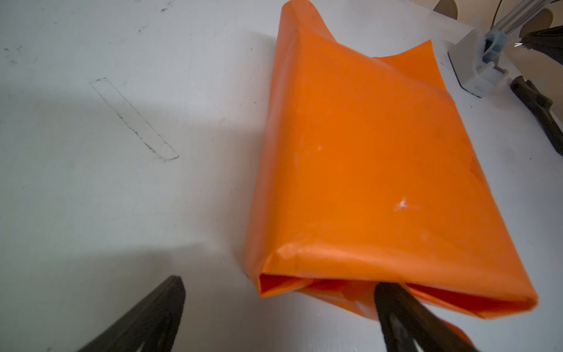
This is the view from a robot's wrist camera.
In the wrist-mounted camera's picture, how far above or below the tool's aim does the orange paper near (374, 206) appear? Up by 3.0 centimeters.
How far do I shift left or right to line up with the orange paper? Right by 4.7 centimeters.
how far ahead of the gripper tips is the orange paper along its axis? 2.0 centimeters.
